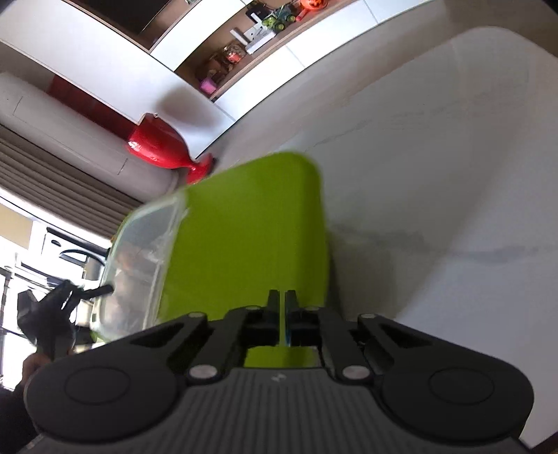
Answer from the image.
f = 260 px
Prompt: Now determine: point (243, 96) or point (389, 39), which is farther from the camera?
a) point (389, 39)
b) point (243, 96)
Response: b) point (243, 96)

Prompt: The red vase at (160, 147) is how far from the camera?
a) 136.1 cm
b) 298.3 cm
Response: a) 136.1 cm

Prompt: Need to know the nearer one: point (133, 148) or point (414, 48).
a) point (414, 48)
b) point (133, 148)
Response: a) point (414, 48)

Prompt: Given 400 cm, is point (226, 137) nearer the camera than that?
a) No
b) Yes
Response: b) Yes

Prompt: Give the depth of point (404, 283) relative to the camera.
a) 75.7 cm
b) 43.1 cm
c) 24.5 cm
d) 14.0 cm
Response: c) 24.5 cm

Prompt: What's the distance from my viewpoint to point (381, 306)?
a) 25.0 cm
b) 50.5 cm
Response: a) 25.0 cm

